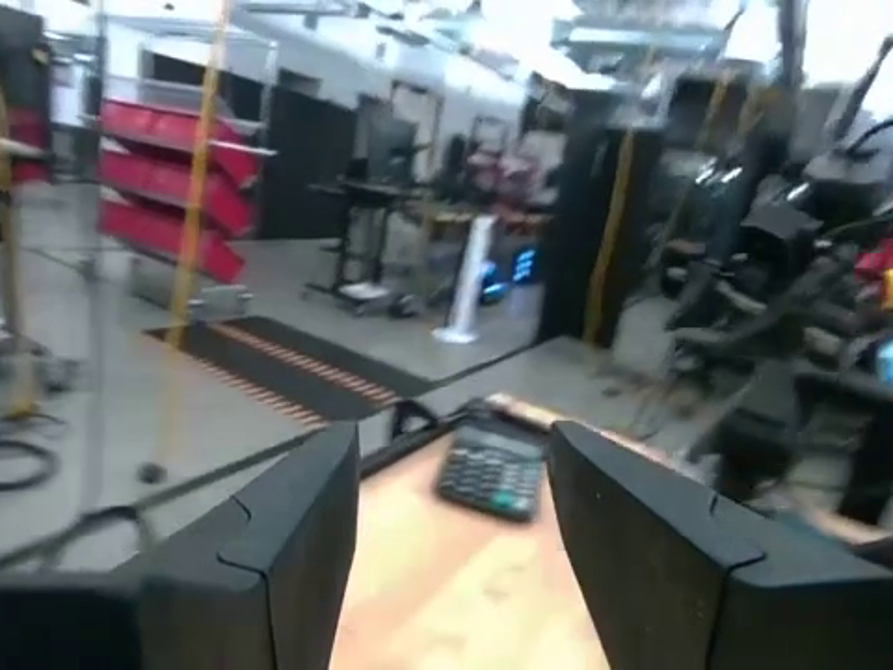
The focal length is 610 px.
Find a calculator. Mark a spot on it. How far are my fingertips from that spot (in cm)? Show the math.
Where the fingertips would meet: at (468, 446), depth ≈ 11.0 cm
Calculator: at (492, 471), depth ≈ 72.2 cm
Ahead = object depth − fingertip depth = 72.2 − 11.0 = 61.2 cm
Right of the fingertips ≈ 8.5 cm
Down from the fingertips ≈ 13.7 cm
Straight-line distance = √(ahead² + right² + down²) = √(61.2² + 8.5² + 13.7²) = 63.3 cm
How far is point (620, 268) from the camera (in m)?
4.628
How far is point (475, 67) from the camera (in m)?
5.217
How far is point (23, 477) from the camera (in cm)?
204.4
